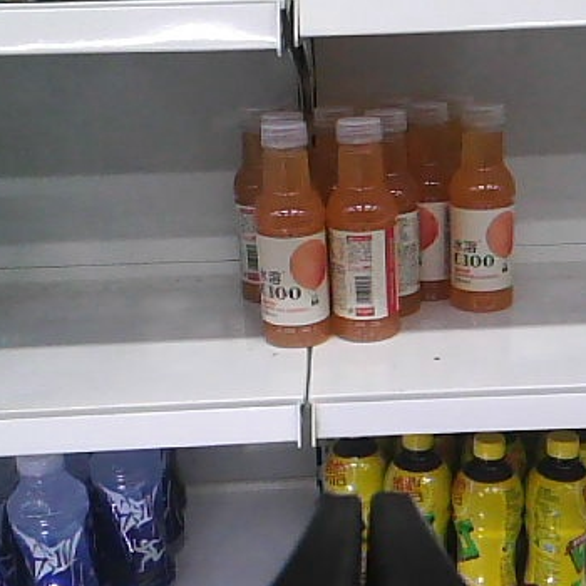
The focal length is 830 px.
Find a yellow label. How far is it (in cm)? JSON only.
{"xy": [488, 508], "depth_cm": 78.1}
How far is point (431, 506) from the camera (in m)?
0.81
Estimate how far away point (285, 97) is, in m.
0.91
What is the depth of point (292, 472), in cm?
109.9
